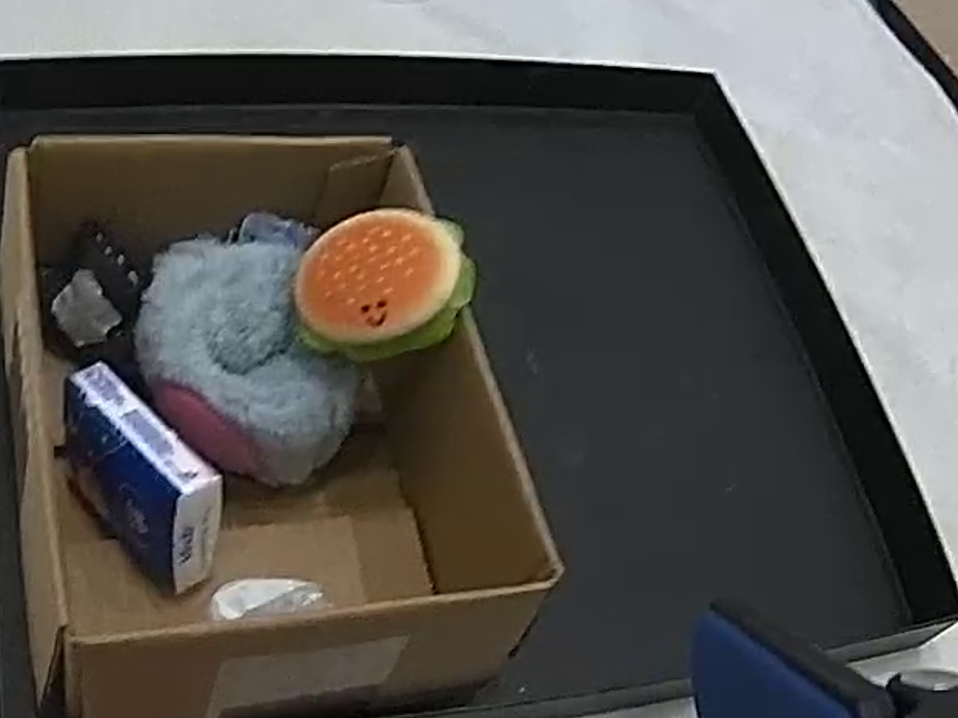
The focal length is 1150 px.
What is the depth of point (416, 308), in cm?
38.1
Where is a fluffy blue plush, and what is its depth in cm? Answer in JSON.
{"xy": [244, 359], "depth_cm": 39.9}
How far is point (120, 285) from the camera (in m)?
0.430
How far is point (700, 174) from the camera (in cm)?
61.8
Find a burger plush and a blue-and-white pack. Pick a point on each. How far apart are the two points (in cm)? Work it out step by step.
Burger plush: at (382, 282), depth ≈ 38.7 cm
Blue-and-white pack: at (144, 475), depth ≈ 37.5 cm
Difference in the image plane ≈ 10.2 cm
Depth difference = 38.7 - 37.5 = 1.2 cm
Straight-line distance = √(difference in the image plane² + depth difference²) = √(10.2² + 1.2²) = 10.3 cm
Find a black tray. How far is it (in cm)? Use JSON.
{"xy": [736, 359], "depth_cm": 54.0}
